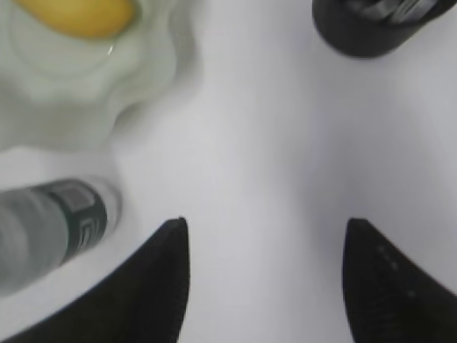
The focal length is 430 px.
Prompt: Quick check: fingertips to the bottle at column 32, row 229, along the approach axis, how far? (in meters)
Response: Roughly 0.10 m.

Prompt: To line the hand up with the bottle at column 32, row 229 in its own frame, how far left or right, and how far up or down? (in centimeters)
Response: It's 12 cm left and 6 cm down in the gripper's frame.

